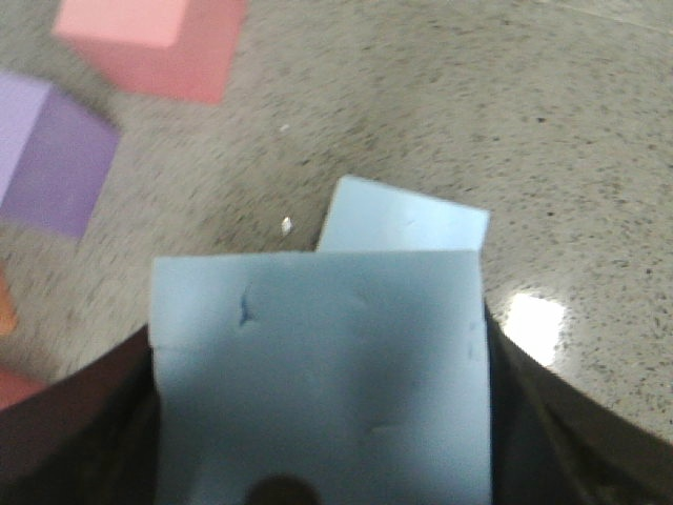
Input: What's the depth to point (x=26, y=205)? Give it in cm.
Output: 23.6 centimeters
Input: Kindly provide the distance between point (x=26, y=205) and point (x=106, y=177). Give it in cm.
Output: 5.2 centimeters
Input: How much more distant than point (x=419, y=266) is point (x=109, y=148)? Give it in cm.
Output: 19.1 centimeters
Input: What's the depth of point (x=420, y=114) in this frame? Give it in cm.
Output: 26.5 centimeters
Input: What's the distance from my viewpoint to point (x=106, y=177)? Give it in cm.
Output: 28.3 centimeters
Input: Point (x=420, y=114) and point (x=394, y=399): distance? Give it in cm.
Output: 20.2 centimeters
Input: Tell me the distance from the camera to point (x=394, y=399). Give it in cm.
Output: 8.6 centimeters
